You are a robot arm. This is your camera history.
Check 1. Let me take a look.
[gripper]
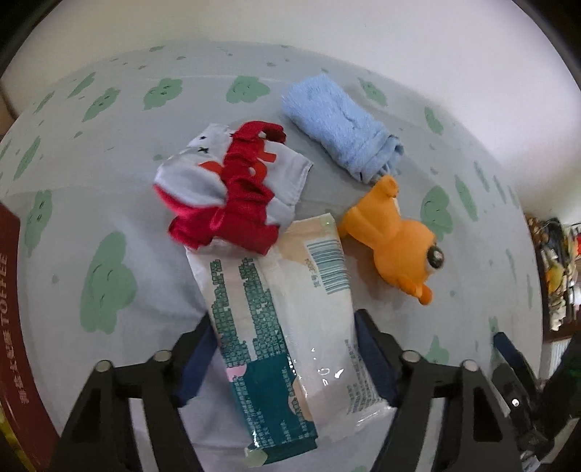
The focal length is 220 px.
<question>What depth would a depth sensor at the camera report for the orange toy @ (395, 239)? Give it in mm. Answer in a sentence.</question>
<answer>The z-distance from the camera to the orange toy @ (395, 239) is 118 mm.</answer>
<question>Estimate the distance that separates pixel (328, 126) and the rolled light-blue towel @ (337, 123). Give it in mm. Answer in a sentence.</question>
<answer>As the crow flies, pixel (328, 126) to the rolled light-blue towel @ (337, 123) is 9 mm.</answer>
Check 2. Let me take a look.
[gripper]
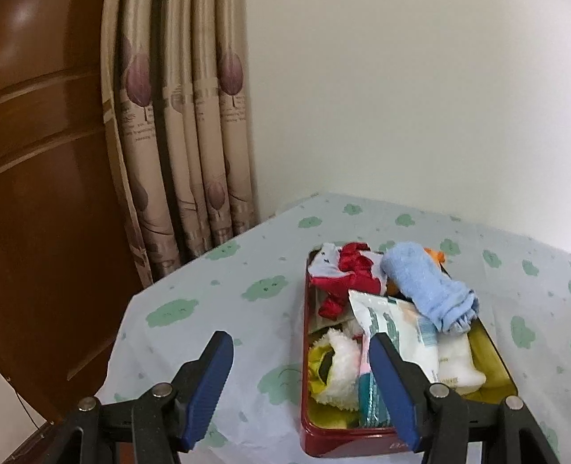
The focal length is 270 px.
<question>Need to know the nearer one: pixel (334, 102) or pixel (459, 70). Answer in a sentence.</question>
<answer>For pixel (334, 102) versus pixel (459, 70), closer to the camera is pixel (459, 70).</answer>
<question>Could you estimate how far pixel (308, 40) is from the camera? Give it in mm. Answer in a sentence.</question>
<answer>From the viewpoint of this photo, pixel (308, 40) is 611 mm away.</answer>
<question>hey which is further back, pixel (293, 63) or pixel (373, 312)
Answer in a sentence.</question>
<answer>Between pixel (293, 63) and pixel (373, 312), the one lying at greater depth is pixel (293, 63).</answer>
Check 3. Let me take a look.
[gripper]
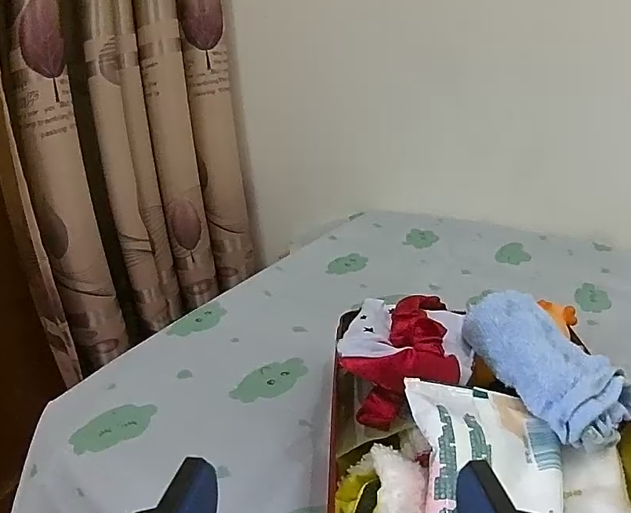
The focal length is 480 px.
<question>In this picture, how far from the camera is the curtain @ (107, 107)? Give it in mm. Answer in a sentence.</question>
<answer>The curtain @ (107, 107) has a depth from the camera of 654 mm.</answer>
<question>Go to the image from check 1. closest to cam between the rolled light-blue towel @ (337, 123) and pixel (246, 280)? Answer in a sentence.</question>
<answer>Of the rolled light-blue towel @ (337, 123) and pixel (246, 280), the camera is closer to pixel (246, 280).</answer>
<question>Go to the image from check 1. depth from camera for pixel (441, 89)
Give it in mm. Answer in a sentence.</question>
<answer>Pixel (441, 89) lies at roughly 259 mm from the camera.</answer>
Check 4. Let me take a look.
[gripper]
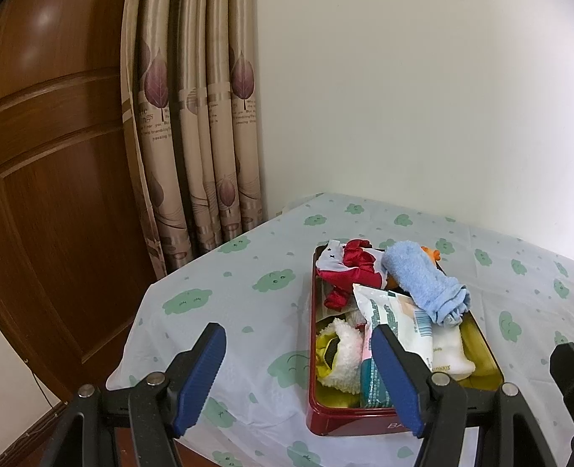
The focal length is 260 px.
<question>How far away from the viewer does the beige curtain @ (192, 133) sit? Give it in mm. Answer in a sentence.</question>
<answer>Relative to the camera, the beige curtain @ (192, 133) sits at a depth of 649 mm.</answer>
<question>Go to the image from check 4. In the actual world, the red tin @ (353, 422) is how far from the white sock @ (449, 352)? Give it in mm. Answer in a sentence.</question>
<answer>The straight-line distance between the red tin @ (353, 422) and the white sock @ (449, 352) is 131 mm.</answer>
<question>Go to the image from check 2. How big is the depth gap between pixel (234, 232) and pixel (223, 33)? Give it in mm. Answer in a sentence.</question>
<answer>The additional distance from the camera to pixel (234, 232), beyond pixel (223, 33), is 254 mm.</answer>
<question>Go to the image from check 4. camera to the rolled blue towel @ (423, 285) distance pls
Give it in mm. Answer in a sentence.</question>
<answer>The rolled blue towel @ (423, 285) sits 238 mm from the camera.</answer>
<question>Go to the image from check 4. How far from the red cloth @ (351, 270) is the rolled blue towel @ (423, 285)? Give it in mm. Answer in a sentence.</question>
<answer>A straight line from the rolled blue towel @ (423, 285) to the red cloth @ (351, 270) would be 80 mm long.</answer>
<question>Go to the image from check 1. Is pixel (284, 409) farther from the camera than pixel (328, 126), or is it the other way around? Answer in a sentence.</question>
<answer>From the camera's viewpoint, the farther of pixel (284, 409) and pixel (328, 126) is pixel (328, 126).</answer>
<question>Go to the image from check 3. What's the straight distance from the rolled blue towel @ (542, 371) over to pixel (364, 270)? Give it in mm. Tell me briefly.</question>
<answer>Straight-line distance, the rolled blue towel @ (542, 371) to pixel (364, 270): 339 mm.</answer>
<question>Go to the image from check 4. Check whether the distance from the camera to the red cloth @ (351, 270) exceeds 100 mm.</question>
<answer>Yep.</answer>
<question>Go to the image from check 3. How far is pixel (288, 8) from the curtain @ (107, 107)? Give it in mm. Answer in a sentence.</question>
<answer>A straight line from pixel (288, 8) to the curtain @ (107, 107) would be 329 mm long.</answer>
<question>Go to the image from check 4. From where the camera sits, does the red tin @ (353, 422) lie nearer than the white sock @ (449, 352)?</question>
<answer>Yep.</answer>
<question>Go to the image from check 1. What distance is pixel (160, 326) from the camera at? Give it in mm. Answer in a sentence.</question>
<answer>The depth of pixel (160, 326) is 111 mm.</answer>
